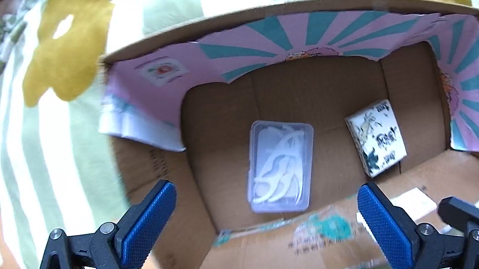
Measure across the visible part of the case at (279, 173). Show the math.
Actual size ≈ 8.7 cm
Endpoints: (277, 213), (282, 122)
Apparent size = √((282 - 277)² + (213 - 122)²) = 91 px
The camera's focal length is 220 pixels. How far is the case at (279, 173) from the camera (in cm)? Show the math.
Depth = focal length × actual size / apparent size = 220 × 8.7 / 91 = 21.0 cm
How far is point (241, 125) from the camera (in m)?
0.202
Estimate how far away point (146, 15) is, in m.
0.187
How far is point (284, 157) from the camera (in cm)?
20.0
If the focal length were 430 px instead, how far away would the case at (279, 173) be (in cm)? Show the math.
Depth = focal length × actual size / apparent size = 430 × 8.7 / 91 = 41.1 cm
